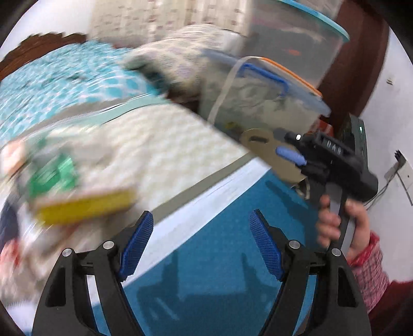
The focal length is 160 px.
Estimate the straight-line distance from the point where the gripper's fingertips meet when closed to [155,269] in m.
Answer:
0.095

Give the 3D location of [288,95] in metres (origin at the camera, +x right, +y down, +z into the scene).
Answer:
(0.258, -0.234, 0.381)

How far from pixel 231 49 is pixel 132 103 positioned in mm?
346

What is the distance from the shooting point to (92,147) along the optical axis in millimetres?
221

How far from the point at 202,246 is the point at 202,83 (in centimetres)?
54.8

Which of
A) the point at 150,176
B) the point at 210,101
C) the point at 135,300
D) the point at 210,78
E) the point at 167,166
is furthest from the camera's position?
the point at 210,101

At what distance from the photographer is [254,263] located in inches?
7.11

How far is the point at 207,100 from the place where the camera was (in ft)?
1.786

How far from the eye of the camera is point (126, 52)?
3.215 ft

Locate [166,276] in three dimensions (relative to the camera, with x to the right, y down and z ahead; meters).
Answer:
(-0.041, 0.116, 0.150)

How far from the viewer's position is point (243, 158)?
326 millimetres

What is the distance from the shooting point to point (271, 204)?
256 millimetres

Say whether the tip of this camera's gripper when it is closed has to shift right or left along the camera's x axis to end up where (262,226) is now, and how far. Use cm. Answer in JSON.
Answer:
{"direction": "right", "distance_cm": 3.8}

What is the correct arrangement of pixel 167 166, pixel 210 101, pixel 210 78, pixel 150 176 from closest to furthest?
pixel 150 176, pixel 167 166, pixel 210 78, pixel 210 101

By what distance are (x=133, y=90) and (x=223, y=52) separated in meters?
0.354

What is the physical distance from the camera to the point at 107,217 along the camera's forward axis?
179 mm

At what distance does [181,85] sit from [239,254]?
54.6 cm

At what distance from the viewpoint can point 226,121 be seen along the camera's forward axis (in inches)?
21.88

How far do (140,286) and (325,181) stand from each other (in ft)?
0.983

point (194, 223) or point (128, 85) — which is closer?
point (194, 223)

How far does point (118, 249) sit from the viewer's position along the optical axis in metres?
0.067

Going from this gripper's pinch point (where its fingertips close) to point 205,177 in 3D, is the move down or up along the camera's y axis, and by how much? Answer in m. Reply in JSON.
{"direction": "up", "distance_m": 0.029}

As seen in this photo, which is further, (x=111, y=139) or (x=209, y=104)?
(x=209, y=104)

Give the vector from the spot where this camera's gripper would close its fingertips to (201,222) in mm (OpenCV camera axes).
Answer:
(-1, 31, 79)

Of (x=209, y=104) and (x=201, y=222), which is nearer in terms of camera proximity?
(x=201, y=222)

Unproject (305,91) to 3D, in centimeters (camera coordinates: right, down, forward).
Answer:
(30.2, -24.0, 34.5)

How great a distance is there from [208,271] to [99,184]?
0.202m
